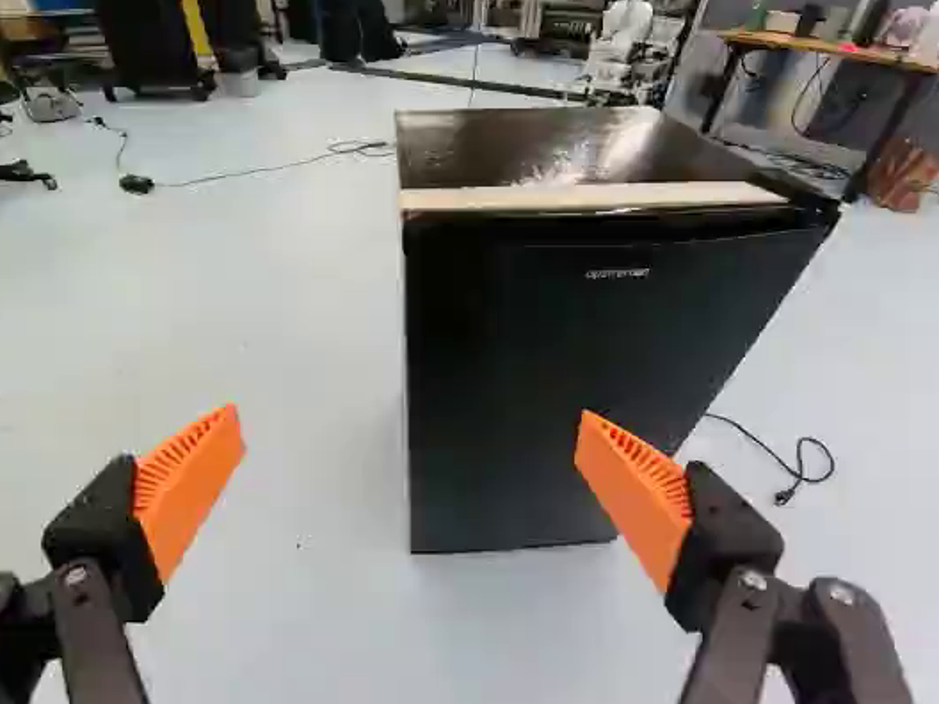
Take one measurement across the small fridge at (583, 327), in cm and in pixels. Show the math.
Actual size ≈ 45.5 cm
Edge pixels: (404, 333), (768, 321)
Size in pixels = √((768 - 404)² + (333 - 321)²) = 364 px
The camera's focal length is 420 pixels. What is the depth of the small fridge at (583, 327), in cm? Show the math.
Depth = focal length · actual size / size in pixels = 420 · 45.5 / 364 = 52.5 cm
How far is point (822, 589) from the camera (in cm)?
10.0
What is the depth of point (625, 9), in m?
2.325
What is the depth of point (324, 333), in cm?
145.3
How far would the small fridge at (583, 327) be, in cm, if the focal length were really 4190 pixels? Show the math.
Depth = focal length · actual size / size in pixels = 4190 · 45.5 / 364 = 523.8 cm
